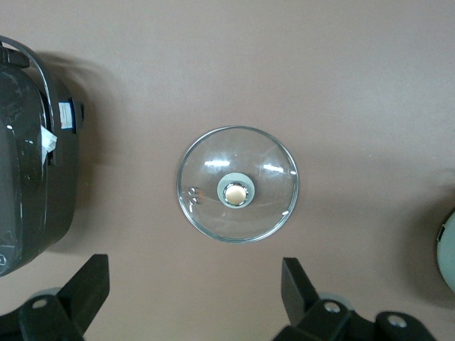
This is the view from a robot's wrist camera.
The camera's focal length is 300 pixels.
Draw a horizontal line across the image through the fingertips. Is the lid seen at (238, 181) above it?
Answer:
yes
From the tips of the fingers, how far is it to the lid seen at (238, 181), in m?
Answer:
0.393
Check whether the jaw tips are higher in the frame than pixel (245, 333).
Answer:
yes
